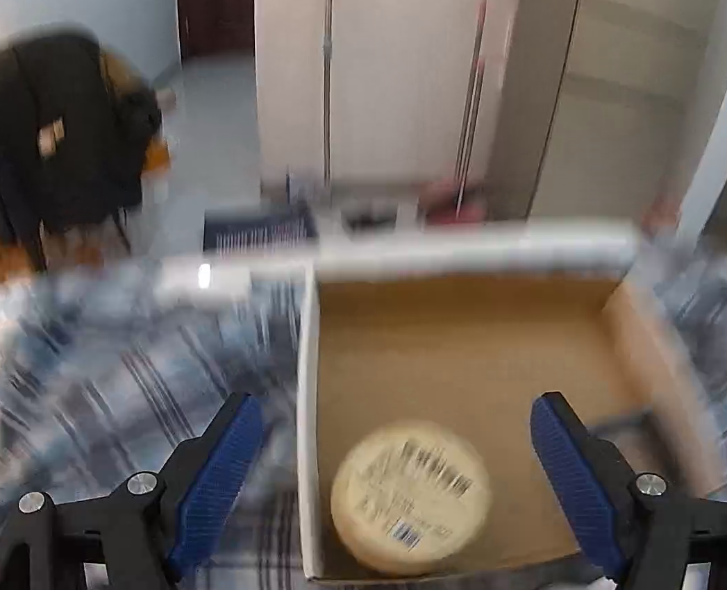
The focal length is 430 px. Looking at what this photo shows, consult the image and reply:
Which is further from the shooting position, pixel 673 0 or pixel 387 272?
pixel 673 0

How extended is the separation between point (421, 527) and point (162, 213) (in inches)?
71.90

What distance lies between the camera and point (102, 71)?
96.2 centimetres

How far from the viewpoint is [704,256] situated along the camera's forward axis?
0.36 meters

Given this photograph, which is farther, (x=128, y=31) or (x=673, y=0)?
(x=128, y=31)

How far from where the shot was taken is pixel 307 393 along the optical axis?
220mm

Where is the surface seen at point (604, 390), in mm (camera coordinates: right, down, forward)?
(168, 69, 260)

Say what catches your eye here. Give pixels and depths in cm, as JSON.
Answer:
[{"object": "shallow cardboard box", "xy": [466, 342], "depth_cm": 28.6}, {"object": "printed label", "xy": [411, 498], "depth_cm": 16.9}]

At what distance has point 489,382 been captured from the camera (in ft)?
0.87

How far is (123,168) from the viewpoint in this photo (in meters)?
1.14

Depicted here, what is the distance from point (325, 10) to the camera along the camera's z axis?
1.24 metres

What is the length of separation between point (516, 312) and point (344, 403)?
0.15 metres

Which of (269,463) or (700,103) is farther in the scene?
(700,103)

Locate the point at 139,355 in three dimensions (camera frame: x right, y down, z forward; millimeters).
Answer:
(-147, 40, 250)

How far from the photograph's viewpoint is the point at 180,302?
11.88 inches

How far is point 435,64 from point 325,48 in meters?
0.41

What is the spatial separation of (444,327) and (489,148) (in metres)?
1.57

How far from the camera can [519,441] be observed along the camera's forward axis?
23.6cm
